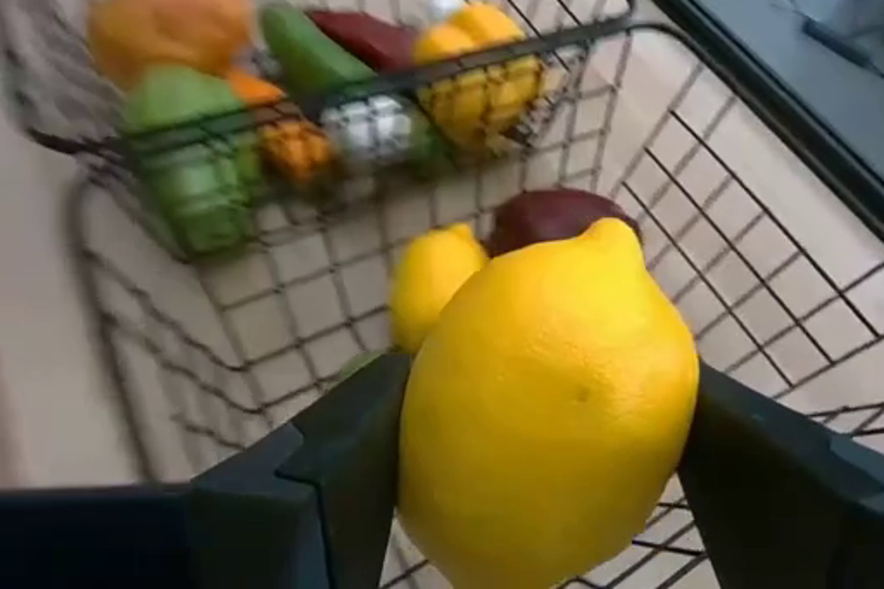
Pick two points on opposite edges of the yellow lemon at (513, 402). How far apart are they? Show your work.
Actual span ~ 4.6 cm
Endpoints: (404, 402), (696, 402)
Span in the image = 696 - 404 = 292 px
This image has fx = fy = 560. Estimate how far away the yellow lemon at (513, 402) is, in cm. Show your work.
Distance from the camera = focal length * actual span / span in the image = 560 * 4.6 / 292 = 8.8 cm
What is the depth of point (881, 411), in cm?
32.9
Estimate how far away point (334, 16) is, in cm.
38.4
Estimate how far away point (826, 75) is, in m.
2.080
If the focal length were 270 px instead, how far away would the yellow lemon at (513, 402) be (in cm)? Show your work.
Distance from the camera = focal length * actual span / span in the image = 270 * 4.6 / 292 = 4.3 cm
